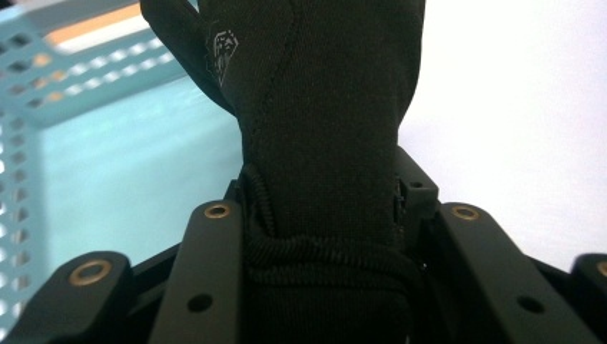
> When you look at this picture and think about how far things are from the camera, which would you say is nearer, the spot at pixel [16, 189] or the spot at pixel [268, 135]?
the spot at pixel [268, 135]
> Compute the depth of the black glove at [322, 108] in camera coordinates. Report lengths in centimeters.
8.1 cm
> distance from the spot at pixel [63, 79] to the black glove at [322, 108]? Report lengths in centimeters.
24.4 cm
